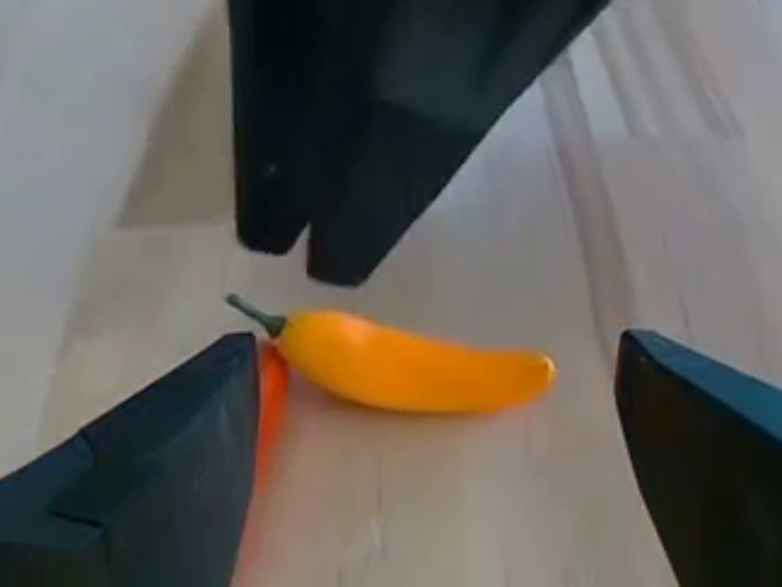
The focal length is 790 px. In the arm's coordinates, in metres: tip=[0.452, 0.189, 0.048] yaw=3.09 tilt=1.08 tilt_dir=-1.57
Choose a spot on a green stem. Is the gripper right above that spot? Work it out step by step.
Green stem: at (259, 315)
Spot straight below the gripper: (460, 510)
Offset right in the picture ≈ -0.043 m
Offset up in the picture ≈ 0.045 m
Picture right, in the arm's axes = (cos(yaw), sin(yaw)) = (cos(3.09), sin(3.09)) = (-0.999, 0.052)
Picture up, in the arm's axes = (-sin(yaw), cos(yaw)) = (-0.052, -0.999)
Move = offset right × picture right + offset up × picture up = -0.043 × (-0.999, 0.052) + 0.045 × (-0.052, -0.999) = (0.041, -0.047) m
Target = tip + move = (0.452, 0.189) + (0.041, -0.047) = (0.493, 0.142) m
Length of the move = √(0.041² + (-0.047)²) = 0.062 m
Lined up (within 0.02 m)? 0.062 ≥ 0.02, so no
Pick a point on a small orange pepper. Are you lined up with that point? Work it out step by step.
Small orange pepper: at (382, 365)
Spot straight below the gripper: (460, 510)
Offset right in the picture ≈ -0.014 m
Offset up in the picture ≈ 0.025 m
Picture right, in the arm's axes = (cos(yaw), sin(yaw)) = (cos(3.09), sin(3.09)) = (-0.999, 0.052)
Picture up, in the arm's axes = (-sin(yaw), cos(yaw)) = (-0.052, -0.999)
Move = offset right × picture right + offset up × picture up = -0.014 × (-0.999, 0.052) + 0.025 × (-0.052, -0.999) = (0.013, -0.026) m
Target = tip + move = (0.452, 0.189) + (0.013, -0.026) = (0.465, 0.163) m
Length of the move = √(0.013² + (-0.026)²) = 0.029 m
Lined up (within 0.02 m)? 0.029 ≥ 0.02, so no
